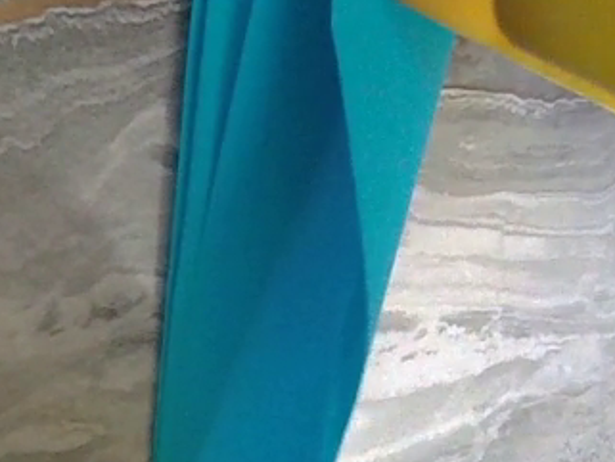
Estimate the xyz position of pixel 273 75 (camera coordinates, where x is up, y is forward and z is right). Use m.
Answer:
(0.018, 0.086, -0.004)

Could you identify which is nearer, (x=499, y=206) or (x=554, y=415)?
(x=499, y=206)

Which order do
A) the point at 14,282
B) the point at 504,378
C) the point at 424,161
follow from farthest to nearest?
the point at 504,378, the point at 424,161, the point at 14,282

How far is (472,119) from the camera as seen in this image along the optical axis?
0.121 m

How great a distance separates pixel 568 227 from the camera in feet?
0.480

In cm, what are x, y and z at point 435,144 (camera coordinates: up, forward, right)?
(1.3, 11.6, 1.9)

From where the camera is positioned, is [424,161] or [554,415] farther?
[554,415]

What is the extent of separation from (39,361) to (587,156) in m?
0.109

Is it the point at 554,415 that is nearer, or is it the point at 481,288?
the point at 481,288

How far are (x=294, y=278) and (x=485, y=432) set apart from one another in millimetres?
67

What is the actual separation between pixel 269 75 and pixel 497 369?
0.256 feet

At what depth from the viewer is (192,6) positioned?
0.083 meters

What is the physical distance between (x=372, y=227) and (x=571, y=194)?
64mm

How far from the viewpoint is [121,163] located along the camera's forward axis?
0.265 ft

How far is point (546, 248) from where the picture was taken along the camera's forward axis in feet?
0.469

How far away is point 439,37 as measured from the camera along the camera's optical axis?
99 mm

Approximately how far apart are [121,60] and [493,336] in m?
0.086

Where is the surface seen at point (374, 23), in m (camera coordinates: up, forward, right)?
(0.024, 0.091, 0.008)

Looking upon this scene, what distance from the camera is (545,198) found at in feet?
0.457

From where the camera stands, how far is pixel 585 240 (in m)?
0.152

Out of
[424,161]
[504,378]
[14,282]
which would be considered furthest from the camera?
[504,378]

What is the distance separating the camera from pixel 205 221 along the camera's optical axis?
8.7cm

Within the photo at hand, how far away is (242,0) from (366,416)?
0.066 meters
